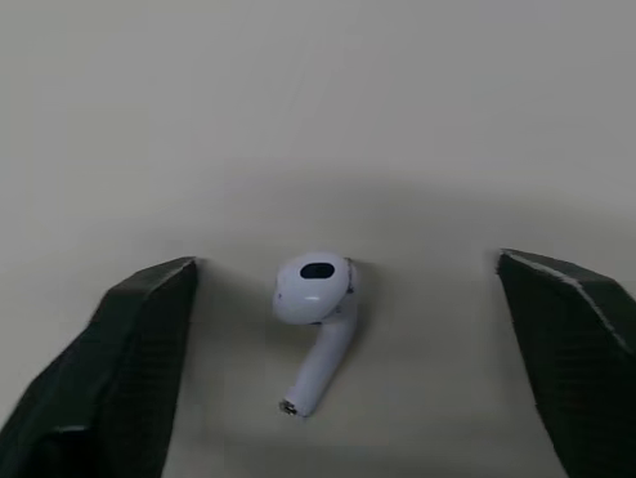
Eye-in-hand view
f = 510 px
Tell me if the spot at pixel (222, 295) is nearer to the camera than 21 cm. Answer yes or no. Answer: Yes.
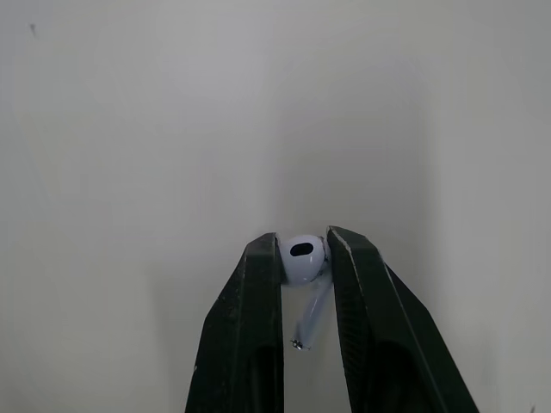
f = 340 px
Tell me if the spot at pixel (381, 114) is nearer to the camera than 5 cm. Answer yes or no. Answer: No.
